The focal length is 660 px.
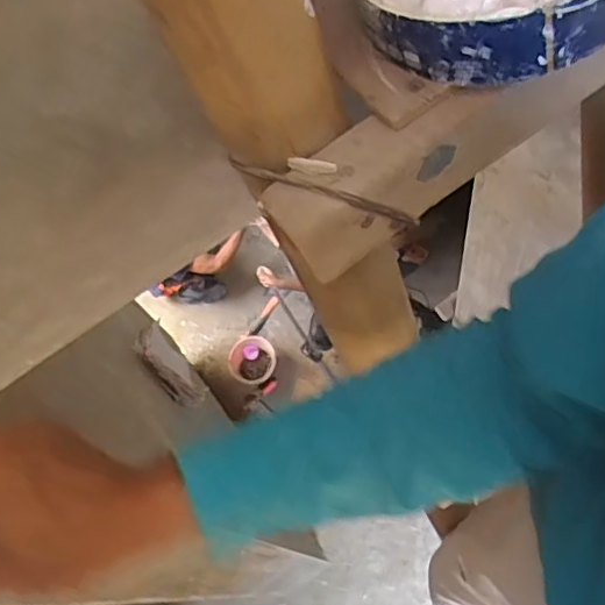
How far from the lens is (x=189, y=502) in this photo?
1.072 ft

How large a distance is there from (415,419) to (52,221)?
0.274 m

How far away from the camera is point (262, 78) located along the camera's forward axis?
27.7 centimetres

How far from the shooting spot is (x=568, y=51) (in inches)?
10.50

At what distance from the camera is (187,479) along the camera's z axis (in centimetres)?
32.8

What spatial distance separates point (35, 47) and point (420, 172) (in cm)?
20.9

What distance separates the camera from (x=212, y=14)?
25.1 cm

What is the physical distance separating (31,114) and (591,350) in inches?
12.72

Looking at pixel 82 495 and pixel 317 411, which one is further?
pixel 317 411

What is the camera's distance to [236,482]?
33.2 cm

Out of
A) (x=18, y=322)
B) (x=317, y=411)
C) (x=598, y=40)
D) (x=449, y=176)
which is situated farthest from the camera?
(x=18, y=322)

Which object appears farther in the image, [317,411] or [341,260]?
[317,411]

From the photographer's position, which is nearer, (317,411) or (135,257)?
(317,411)

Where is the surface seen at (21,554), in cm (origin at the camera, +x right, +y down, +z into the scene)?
(-11.8, 10.8, 31.0)

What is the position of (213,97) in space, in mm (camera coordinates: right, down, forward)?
(-37, -88, 286)

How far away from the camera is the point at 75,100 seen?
39.5cm

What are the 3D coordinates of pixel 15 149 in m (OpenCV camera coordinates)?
(-0.161, -0.089, 0.401)

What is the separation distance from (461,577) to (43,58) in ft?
2.151

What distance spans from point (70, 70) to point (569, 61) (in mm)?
264

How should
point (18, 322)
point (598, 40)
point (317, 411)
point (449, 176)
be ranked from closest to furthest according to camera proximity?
point (598, 40) < point (449, 176) < point (317, 411) < point (18, 322)

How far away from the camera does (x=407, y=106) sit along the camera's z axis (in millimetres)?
294

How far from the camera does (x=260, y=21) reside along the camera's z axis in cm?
25.9

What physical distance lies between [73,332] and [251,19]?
0.369 m
